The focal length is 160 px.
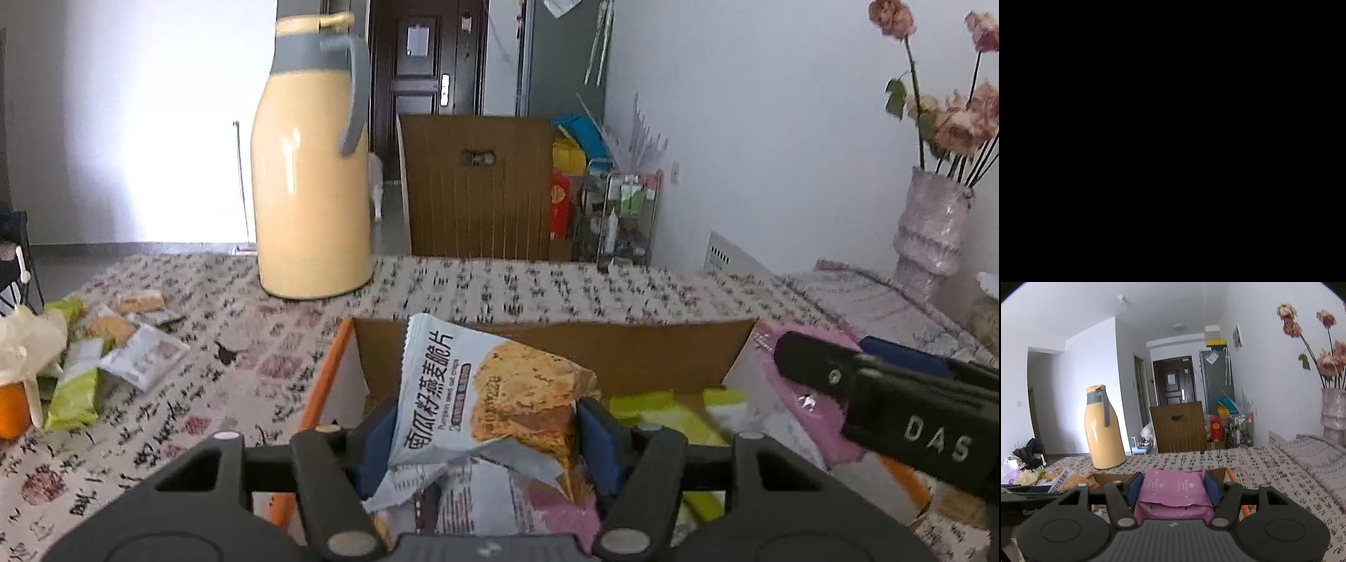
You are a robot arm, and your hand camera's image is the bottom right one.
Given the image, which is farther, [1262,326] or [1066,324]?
[1066,324]

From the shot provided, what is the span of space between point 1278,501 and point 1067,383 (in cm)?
374.4

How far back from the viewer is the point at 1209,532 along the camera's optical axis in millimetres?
50

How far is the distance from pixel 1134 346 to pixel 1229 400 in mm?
2524

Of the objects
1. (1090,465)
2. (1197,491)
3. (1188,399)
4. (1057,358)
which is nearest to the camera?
(1197,491)

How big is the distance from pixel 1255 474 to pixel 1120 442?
1.582 feet

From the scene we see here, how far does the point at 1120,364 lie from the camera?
262.8 centimetres

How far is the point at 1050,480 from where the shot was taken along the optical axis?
440mm

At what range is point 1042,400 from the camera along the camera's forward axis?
2962 millimetres

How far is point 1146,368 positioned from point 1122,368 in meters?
1.360

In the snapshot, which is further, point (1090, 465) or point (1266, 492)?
point (1090, 465)

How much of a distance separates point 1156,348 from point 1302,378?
454.0 cm

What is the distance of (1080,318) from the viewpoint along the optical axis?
1915mm

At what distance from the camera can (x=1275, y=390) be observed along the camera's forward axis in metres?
1.115

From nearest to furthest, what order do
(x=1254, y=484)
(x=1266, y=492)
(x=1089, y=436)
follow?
(x=1266, y=492), (x=1254, y=484), (x=1089, y=436)

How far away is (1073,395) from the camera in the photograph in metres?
2.786

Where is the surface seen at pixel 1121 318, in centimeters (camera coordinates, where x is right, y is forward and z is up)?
(-102.8, 238.8, 234.5)

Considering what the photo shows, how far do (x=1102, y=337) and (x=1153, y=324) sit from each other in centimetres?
125.8

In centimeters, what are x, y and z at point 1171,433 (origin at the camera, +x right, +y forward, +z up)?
(-2.2, 116.5, 3.3)

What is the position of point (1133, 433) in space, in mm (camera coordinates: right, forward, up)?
(-796, 3116, 79)

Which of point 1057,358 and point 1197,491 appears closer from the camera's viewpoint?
point 1197,491

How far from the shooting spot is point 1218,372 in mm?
2741

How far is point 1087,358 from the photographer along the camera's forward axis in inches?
99.96
